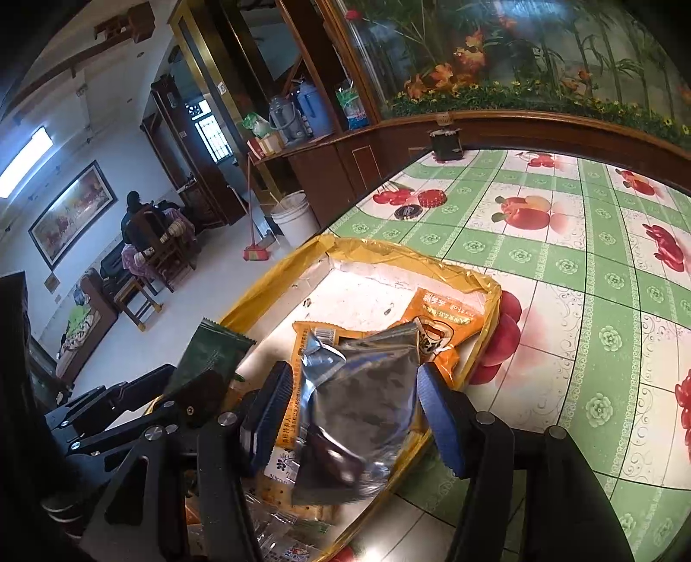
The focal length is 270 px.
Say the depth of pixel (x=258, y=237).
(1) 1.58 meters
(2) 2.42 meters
2

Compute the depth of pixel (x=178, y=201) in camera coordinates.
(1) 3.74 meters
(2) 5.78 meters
1

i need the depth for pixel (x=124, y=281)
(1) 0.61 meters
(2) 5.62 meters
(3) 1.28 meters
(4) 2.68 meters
4

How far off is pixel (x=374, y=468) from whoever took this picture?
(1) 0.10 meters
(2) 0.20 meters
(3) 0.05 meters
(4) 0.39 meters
1

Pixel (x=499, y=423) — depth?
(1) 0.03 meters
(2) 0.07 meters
2

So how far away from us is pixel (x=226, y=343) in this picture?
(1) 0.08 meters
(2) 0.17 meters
2

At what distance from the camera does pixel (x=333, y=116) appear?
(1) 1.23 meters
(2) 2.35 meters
1

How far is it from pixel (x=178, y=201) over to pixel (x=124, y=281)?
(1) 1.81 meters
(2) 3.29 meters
1

